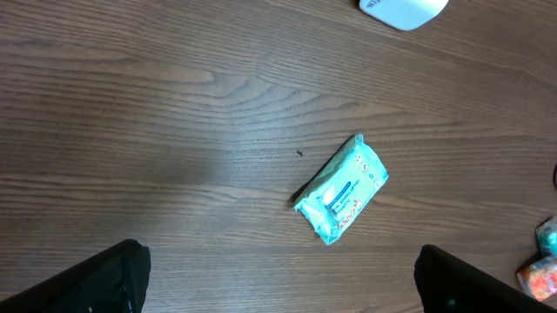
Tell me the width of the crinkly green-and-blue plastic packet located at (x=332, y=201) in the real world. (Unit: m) 0.068
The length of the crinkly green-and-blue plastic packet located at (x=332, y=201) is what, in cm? 12.0
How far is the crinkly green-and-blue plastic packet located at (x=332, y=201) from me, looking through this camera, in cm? 33.5
